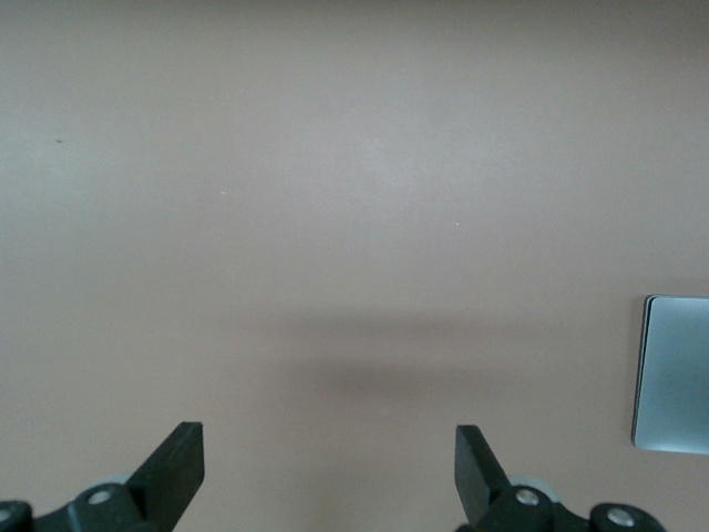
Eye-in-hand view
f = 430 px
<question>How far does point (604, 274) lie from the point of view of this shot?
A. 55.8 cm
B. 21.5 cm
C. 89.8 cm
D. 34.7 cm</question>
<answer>A</answer>
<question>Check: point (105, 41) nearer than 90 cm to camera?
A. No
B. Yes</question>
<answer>B</answer>
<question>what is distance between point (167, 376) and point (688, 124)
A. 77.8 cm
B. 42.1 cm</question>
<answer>A</answer>
